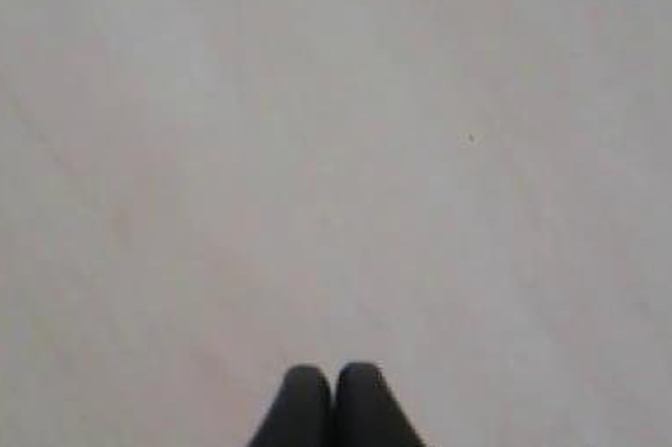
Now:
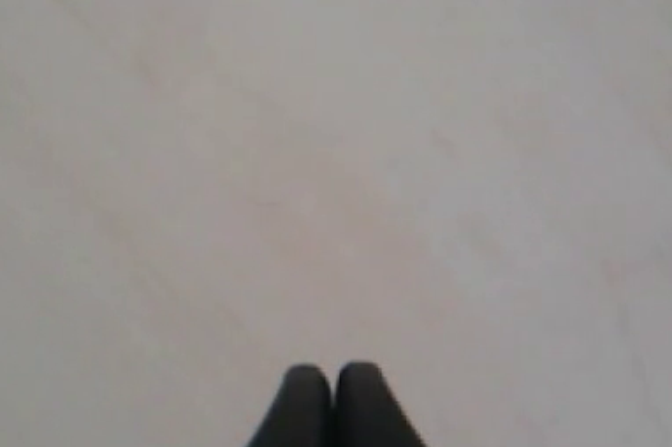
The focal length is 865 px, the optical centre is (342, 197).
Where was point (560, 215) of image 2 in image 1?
[465, 397]
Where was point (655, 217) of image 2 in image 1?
[547, 407]
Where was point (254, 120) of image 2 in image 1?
[208, 287]
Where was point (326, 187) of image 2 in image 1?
[263, 352]
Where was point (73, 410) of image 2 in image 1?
out of view
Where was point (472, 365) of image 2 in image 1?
out of view
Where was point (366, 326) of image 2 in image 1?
out of view
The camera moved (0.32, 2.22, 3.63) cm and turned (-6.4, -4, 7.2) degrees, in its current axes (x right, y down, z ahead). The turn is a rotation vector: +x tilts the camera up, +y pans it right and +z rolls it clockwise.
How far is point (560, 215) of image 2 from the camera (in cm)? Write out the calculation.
Match in image 1: (465, 397)
Lens distortion: small
Corrected for the turn = (465, 397) rotated by (6.4, 4, -7.2) degrees = (542, 279)
Shift in y = 279 - 215 = 64 px
Pixels from centre = 279 - 197 = 82 px
Depth = (focal length × move down - pixels from centre × move ahead) / shift = (865 × 2.22 - 82 × 3.63) / 64 = (1920.3 - 297.66) / 64 = 1622.64 / 64 = 25.4 cm
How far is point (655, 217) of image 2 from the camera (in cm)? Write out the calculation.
Match in image 1: (547, 407)
Lens distortion: small
Corrected for the turn = (547, 407) rotated by (6.4, 4, -7.2) degrees = (626, 279)
Shift in y = 279 - 217 = 62 px
Pixels from centre = 279 - 197 = 82 px
Depth = (focal length × move down - pixels from centre × move ahead) / shift = (865 × 2.22 - 82 × 3.63) / 62 = (1920.3 - 297.66) / 62 = 1622.64 / 62 = 26.2 cm
